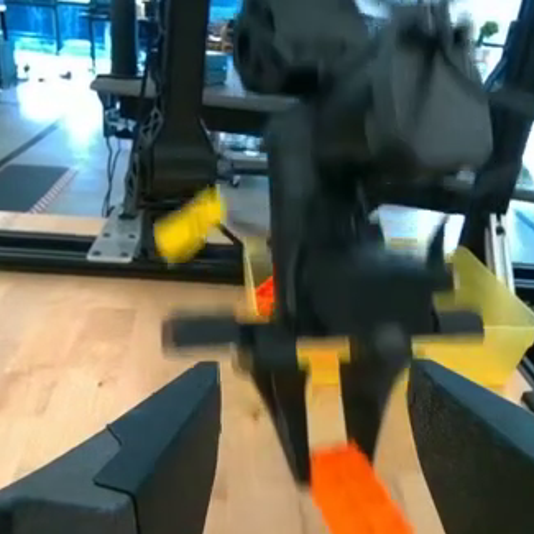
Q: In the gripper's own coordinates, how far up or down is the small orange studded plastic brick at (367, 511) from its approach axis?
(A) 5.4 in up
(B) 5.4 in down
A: B
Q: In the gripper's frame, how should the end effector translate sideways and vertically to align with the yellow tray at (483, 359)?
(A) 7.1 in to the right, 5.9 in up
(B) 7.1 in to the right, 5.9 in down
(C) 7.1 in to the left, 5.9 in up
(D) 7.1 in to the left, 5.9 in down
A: B
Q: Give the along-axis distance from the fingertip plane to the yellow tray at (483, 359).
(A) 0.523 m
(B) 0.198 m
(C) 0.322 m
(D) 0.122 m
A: C
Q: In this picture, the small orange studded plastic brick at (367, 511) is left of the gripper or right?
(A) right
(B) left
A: A
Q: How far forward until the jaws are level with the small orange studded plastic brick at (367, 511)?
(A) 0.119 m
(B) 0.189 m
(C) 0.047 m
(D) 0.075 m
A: A
